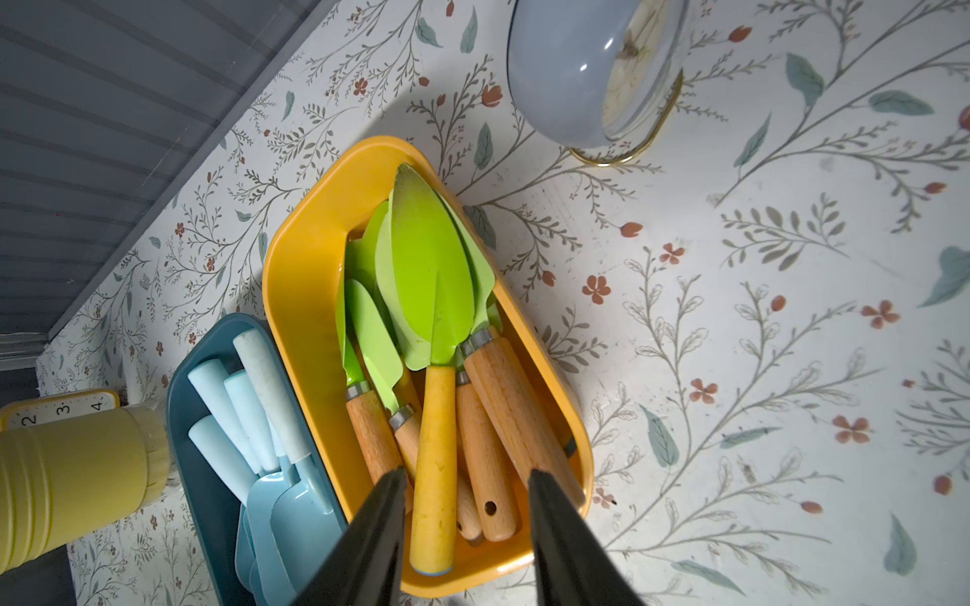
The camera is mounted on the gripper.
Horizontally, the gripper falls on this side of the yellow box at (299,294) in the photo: right
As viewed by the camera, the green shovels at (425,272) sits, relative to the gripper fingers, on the left.
